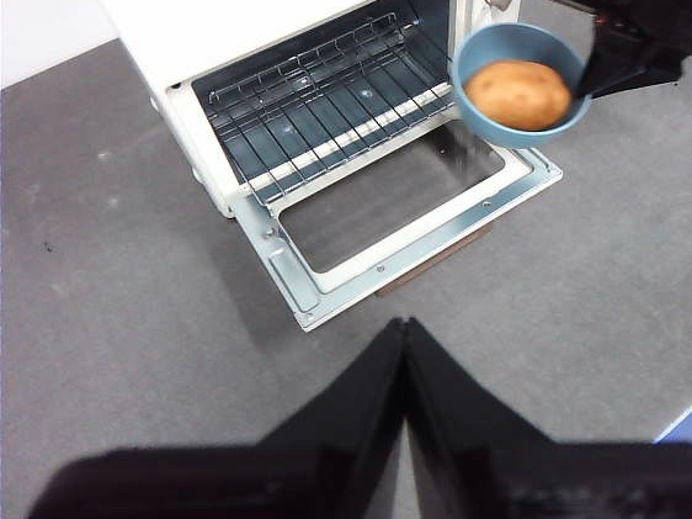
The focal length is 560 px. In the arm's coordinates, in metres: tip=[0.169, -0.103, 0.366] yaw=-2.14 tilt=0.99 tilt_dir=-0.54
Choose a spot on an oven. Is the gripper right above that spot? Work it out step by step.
Oven: pixel (309, 1)
Going straight down, the gripper lands: below the image
Offset right in the image ≈ -0.082 m
Offset up in the image ≈ 0.362 m
Image right, in the arm's axes = (cos(yaw), sin(yaw)) = (cos(-2.14), sin(-2.14)) = (-0.539, -0.842)
Image up, in the arm's axes = (-sin(yaw), cos(yaw)) = (0.842, -0.539)
Move = offset right * image right + offset up * image up = -0.082 * (-0.539, -0.842) + 0.362 * (0.842, -0.539) = (0.349, -0.126) m
Target = tip + move = (0.169, -0.103) + (0.349, -0.126) = (0.518, -0.229) m
Length of the move = sqrt(0.349^2 + (-0.126)^2) = 0.371 m
Lined up (within 0.02 m)? 0.371 >= 0.02, so no
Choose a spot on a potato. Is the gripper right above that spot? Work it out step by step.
Potato: pixel (517, 94)
Going straight down, the gripper lands: below the image
Offset right in the image ≈ 0.088 m
Offset up in the image ≈ 0.327 m
Image right, in the arm's axes = (cos(yaw), sin(yaw)) = (cos(-2.14), sin(-2.14)) = (-0.539, -0.842)
Image up, in the arm's axes = (-sin(yaw), cos(yaw)) = (0.842, -0.539)
Move = offset right * image right + offset up * image up = 0.088 * (-0.539, -0.842) + 0.327 * (0.842, -0.539) = (0.228, -0.250) m
Target = tip + move = (0.169, -0.103) + (0.228, -0.250) = (0.397, -0.353) m
Length of the move = sqrt(0.228^2 + (-0.250)^2) = 0.338 m
Lined up (within 0.02 m)? 0.338 >= 0.02, so no
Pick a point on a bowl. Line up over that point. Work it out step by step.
Bowl: pixel (493, 126)
Going straight down, the gripper lands: below the image
Offset right in the image ≈ 0.064 m
Offset up in the image ≈ 0.299 m
Image right, in the arm's axes = (cos(yaw), sin(yaw)) = (cos(-2.14), sin(-2.14)) = (-0.539, -0.842)
Image up, in the arm's axes = (-sin(yaw), cos(yaw)) = (0.842, -0.539)
Move = offset right * image right + offset up * image up = 0.064 * (-0.539, -0.842) + 0.299 * (0.842, -0.539) = (0.217, -0.215) m
Target = tip + move = (0.169, -0.103) + (0.217, -0.215) = (0.386, -0.318) m
Length of the move = sqrt(0.217^2 + (-0.215)^2) = 0.305 m
Lined up already (within 0.02 m)? 0.305 >= 0.02, so no
